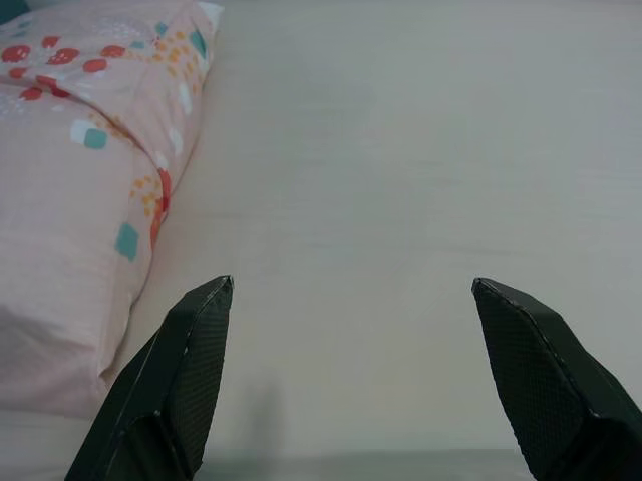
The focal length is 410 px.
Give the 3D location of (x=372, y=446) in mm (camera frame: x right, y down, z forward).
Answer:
(42, 170, 336)

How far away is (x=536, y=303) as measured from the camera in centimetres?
9.2

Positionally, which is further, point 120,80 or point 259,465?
point 120,80

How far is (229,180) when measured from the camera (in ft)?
1.688

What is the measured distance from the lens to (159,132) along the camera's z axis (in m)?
0.484

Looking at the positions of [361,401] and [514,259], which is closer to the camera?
[361,401]

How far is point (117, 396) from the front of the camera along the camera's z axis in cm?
6.9

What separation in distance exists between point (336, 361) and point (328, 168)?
9.89 inches

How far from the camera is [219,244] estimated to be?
456 millimetres

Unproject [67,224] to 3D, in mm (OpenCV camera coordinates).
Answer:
(-221, -11, 358)

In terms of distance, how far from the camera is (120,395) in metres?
0.069

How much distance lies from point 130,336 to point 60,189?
15.0cm

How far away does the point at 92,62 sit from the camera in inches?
19.31

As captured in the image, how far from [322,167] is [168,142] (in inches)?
7.47

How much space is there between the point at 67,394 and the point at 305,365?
192mm

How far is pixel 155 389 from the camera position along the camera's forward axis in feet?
0.229

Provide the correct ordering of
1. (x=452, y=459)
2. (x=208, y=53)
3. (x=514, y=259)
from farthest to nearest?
1. (x=208, y=53)
2. (x=514, y=259)
3. (x=452, y=459)
